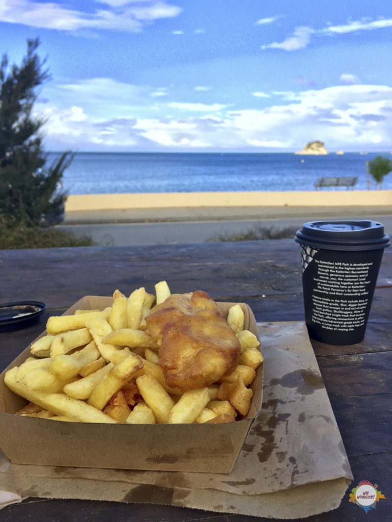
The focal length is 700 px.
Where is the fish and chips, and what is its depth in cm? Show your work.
Position in the image: (142, 363)
Opposite edges: (6, 375), (259, 352)
Size in pixels = sqrt((259 - 6)^2 + (375 - 352)^2) = 254 px
True size: about 18.3 cm
Depth = focal length * true size / size in pixels = 700 * 18.3 / 254 = 50.4 cm
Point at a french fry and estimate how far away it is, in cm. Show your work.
Position in the image: (56, 401)
Opposite edges: (4, 381), (116, 422)
Size in pixels = sqrt((116 - 4)^2 + (422 - 381)^2) = 119 px
True size: about 8.3 cm
Depth = focal length * true size / size in pixels = 700 * 8.3 / 119 = 48.8 cm
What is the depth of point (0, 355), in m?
0.64
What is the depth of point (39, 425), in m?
0.47
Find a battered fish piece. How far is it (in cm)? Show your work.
Position in the image: (192, 340)
Opposite edges: (170, 295), (213, 382)
Size in pixels = sqrt((213 - 170)^2 + (382 - 295)^2) = 97 px
True size: about 7.0 cm
Depth = focal length * true size / size in pixels = 700 * 7.0 / 97 = 50.5 cm
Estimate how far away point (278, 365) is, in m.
0.60
